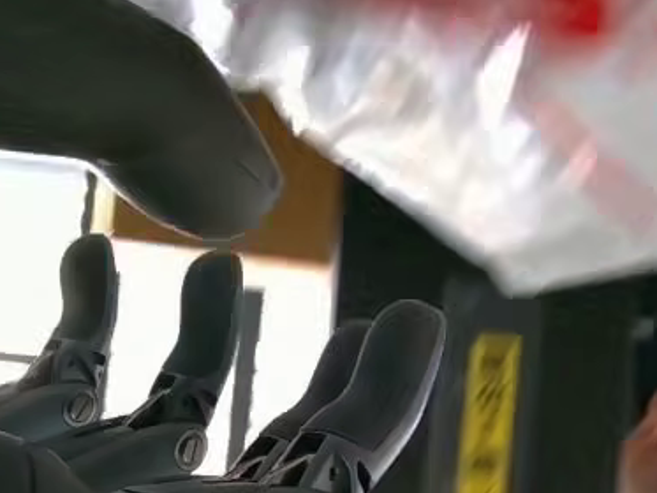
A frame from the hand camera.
### What is the depth value of the surface at (529, 356)?
315 millimeters

### What is the depth value of the surface at (316, 240)?
421 millimeters

### What is the depth value of the surface at (384, 245)?
321 millimeters

### What is the depth value of the surface at (548, 330)?
317 millimeters

### What is the depth value of the surface at (545, 298)?
319 millimeters

### What is the depth value of the surface at (522, 381)?
314 millimeters

